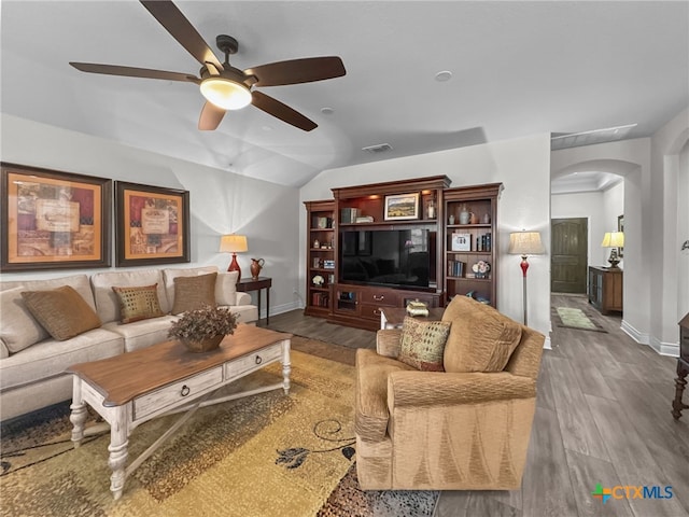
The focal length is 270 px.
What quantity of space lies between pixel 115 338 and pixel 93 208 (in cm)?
163

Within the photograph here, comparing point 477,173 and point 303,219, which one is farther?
point 303,219

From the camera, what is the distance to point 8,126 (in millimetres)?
2539

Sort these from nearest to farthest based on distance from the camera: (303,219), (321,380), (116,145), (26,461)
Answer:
(26,461) < (321,380) < (116,145) < (303,219)

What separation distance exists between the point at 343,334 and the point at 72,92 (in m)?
3.93

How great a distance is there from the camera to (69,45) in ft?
6.61

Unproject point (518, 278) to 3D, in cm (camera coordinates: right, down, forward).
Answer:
(235, 27, 369)

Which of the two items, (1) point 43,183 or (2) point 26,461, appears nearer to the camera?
(2) point 26,461

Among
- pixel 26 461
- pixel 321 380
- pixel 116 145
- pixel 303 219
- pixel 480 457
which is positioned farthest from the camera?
pixel 303 219

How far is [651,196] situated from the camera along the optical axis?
11.6 feet

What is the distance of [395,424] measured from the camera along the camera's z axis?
1.29m

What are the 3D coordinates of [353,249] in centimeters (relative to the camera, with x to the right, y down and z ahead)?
(15, -15, 458)

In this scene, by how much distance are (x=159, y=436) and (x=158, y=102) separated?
3030mm

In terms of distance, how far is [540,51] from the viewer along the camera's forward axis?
6.69ft

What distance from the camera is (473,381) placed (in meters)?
1.27

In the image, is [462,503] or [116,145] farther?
[116,145]

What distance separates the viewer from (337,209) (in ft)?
15.2

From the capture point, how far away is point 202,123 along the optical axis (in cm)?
231

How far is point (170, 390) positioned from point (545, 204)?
14.2 feet

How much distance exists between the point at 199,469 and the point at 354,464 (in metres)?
0.88

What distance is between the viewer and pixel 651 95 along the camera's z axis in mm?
2611

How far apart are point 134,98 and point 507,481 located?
4.18m

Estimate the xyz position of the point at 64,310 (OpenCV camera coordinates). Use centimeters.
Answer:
(-234, 44, 228)
